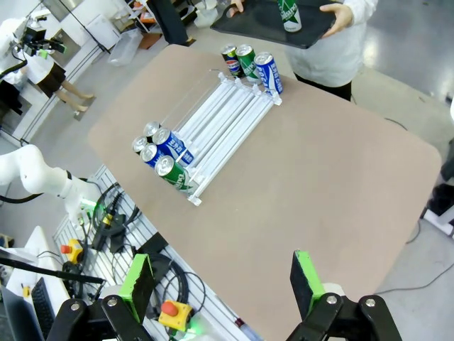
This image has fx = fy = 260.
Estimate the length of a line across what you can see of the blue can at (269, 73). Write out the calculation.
Physical size ≈ 4.9 cm
Opposite edges: (260, 77), (277, 70)
Size in the image = √((277 - 260)² + (77 - 70)²) = 18 px
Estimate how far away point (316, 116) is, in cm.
64.8
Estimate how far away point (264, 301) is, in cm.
51.0
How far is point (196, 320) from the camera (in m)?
0.675
